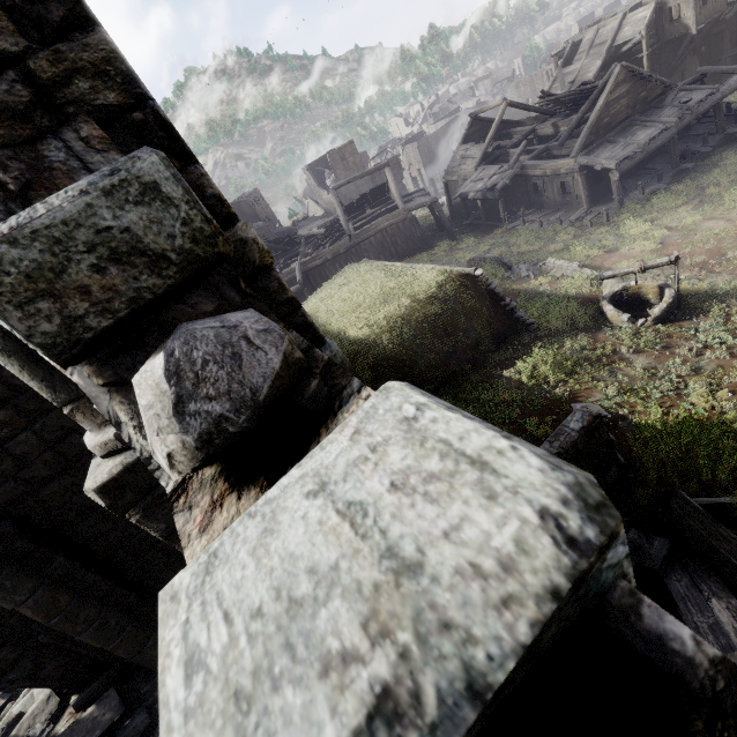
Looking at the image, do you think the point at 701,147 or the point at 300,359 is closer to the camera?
the point at 300,359

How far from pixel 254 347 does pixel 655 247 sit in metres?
20.7

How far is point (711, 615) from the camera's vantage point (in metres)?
5.08

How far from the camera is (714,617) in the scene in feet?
16.5

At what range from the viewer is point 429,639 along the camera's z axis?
535mm

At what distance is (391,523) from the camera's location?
710mm

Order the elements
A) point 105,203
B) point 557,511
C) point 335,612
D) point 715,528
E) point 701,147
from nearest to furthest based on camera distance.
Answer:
point 557,511, point 335,612, point 105,203, point 715,528, point 701,147

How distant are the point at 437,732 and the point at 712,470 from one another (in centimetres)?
941

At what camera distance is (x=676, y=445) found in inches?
301

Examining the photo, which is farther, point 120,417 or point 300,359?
point 120,417

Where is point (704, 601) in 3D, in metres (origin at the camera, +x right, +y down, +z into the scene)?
(4.82, 3.34, 5.31)

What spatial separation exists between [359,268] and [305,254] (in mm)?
14724

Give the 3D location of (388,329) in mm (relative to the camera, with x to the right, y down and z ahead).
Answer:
(684, -1311, 12476)

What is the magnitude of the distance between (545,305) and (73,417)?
15600 millimetres

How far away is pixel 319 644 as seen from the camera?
2.00 feet

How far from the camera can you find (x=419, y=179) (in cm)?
6411

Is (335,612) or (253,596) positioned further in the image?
(253,596)

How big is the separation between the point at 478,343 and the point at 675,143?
20431mm

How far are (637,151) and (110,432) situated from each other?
91.9ft

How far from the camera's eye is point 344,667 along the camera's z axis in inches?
22.2

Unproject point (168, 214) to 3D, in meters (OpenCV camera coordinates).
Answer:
(-0.78, -0.60, 1.44)

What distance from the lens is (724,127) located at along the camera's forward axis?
22.6 meters

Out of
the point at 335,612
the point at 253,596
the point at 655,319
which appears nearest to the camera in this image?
the point at 335,612
